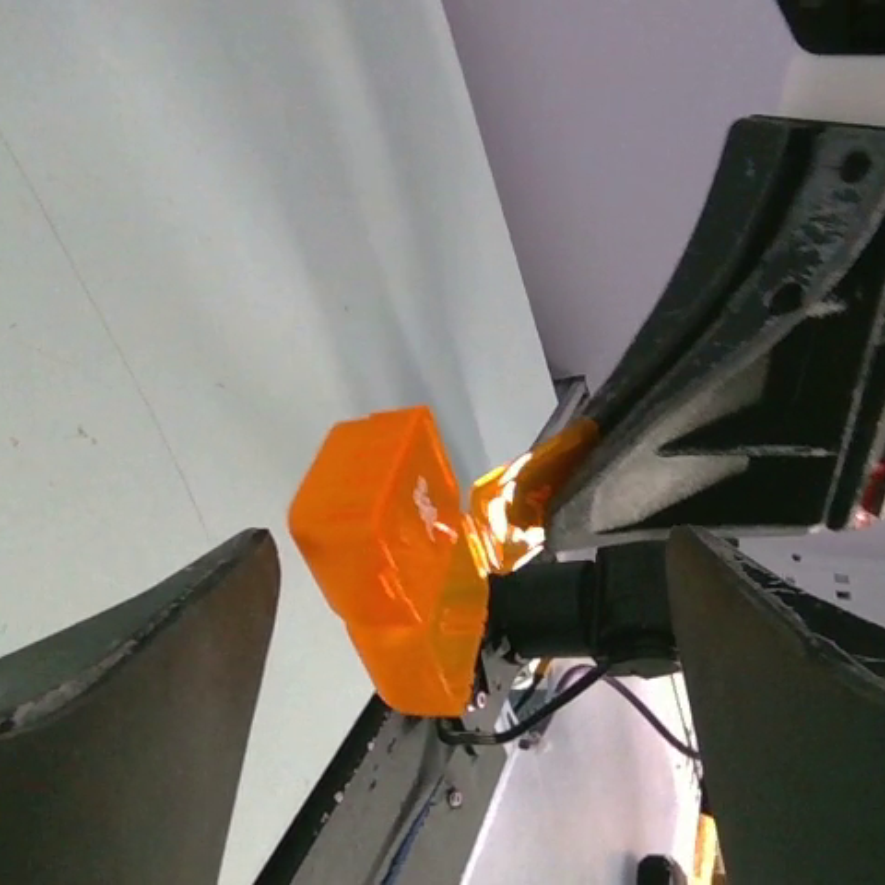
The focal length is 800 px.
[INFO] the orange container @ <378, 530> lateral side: Left.
